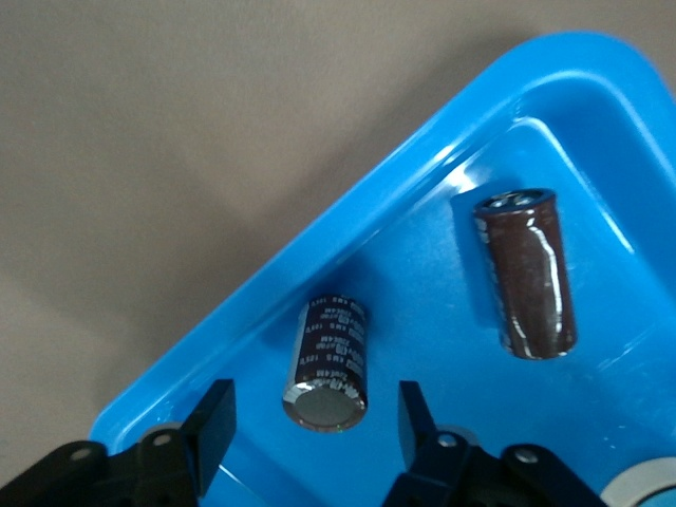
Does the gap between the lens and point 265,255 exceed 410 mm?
No.
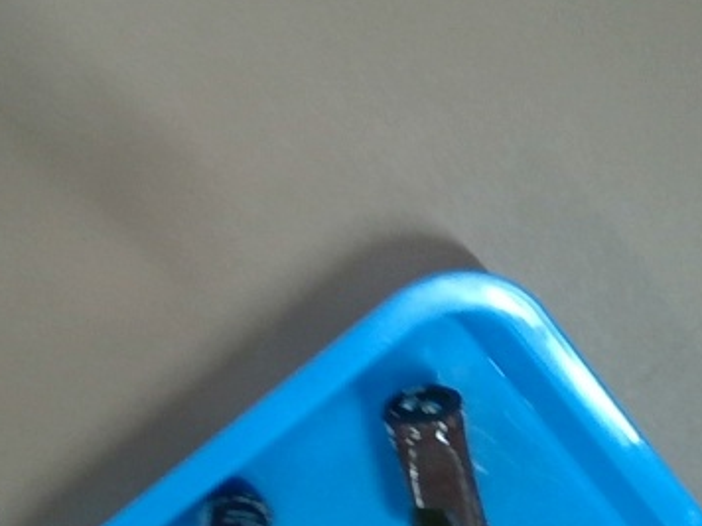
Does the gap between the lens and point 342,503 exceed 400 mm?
No.
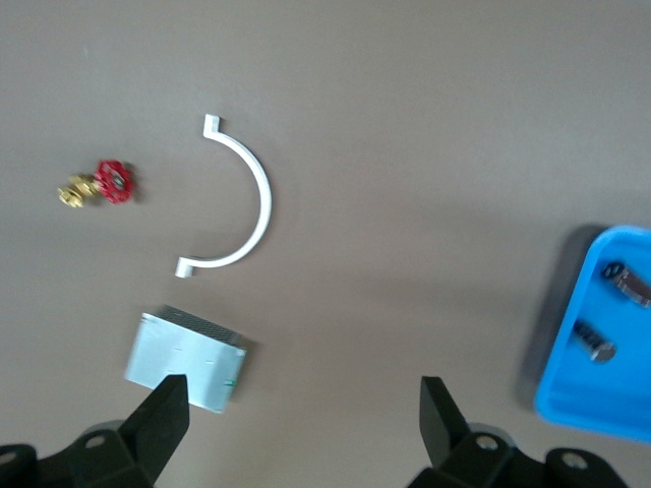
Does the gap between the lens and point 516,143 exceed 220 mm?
Yes.
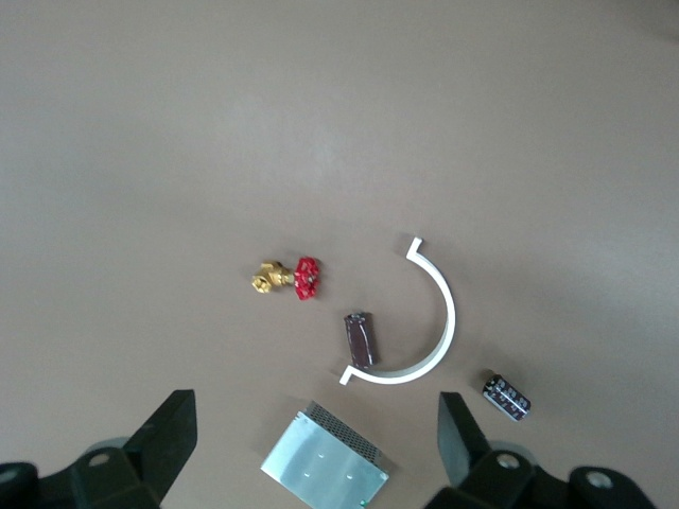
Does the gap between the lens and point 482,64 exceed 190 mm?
Yes.
